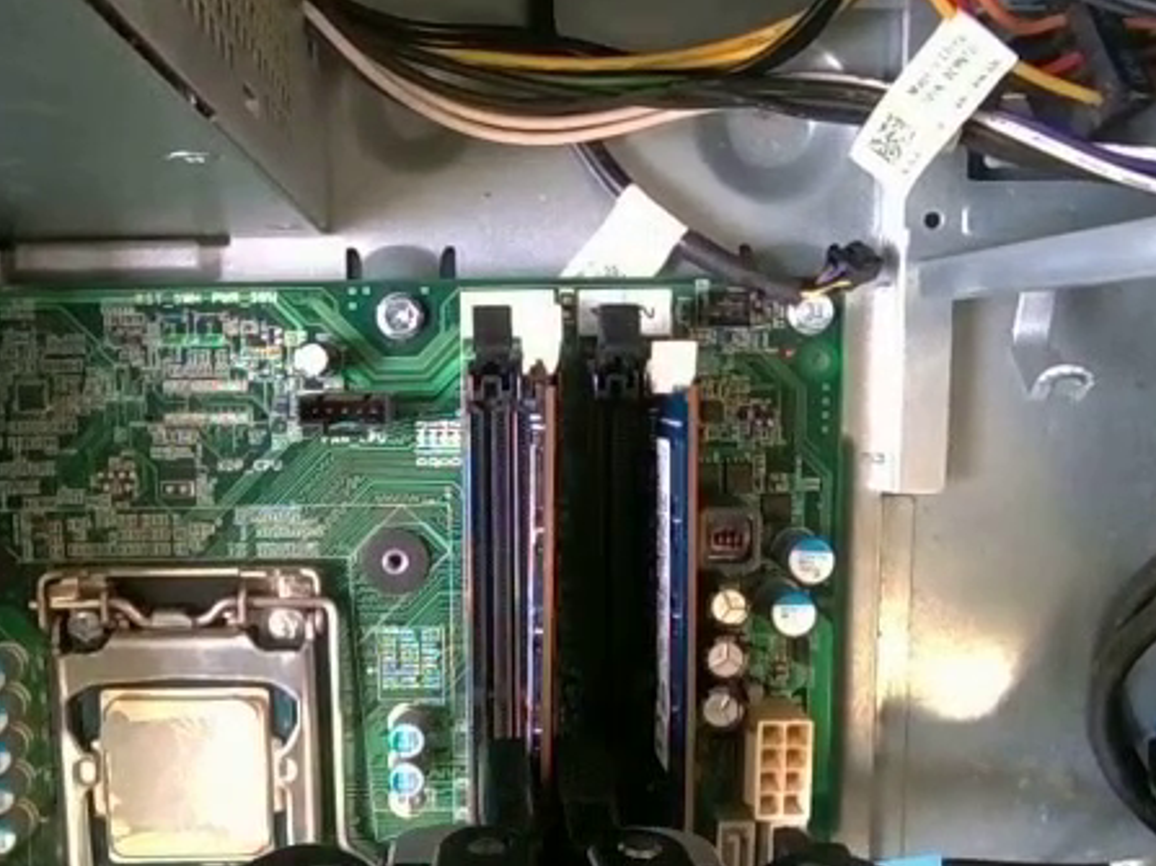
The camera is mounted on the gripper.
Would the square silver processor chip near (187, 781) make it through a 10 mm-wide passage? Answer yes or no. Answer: no
